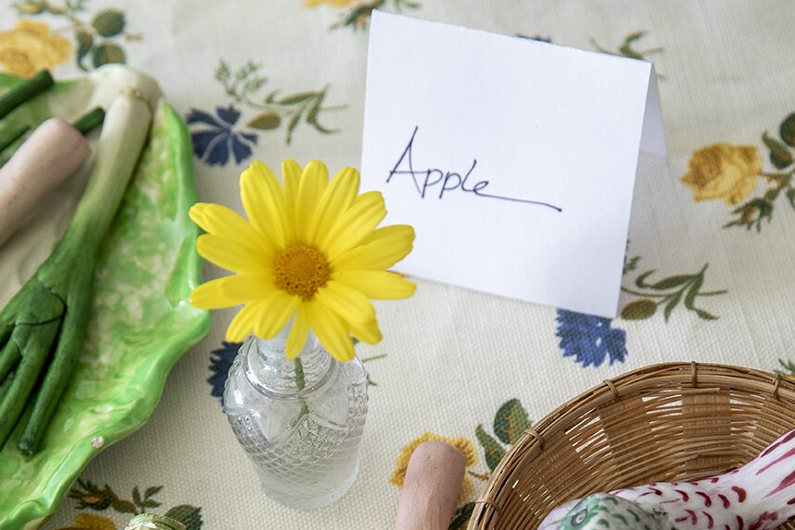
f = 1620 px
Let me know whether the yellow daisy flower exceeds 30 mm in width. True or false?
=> true
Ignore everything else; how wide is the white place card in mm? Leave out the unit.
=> 92
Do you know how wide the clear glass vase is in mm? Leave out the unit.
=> 40
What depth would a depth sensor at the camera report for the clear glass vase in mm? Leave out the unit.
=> 475
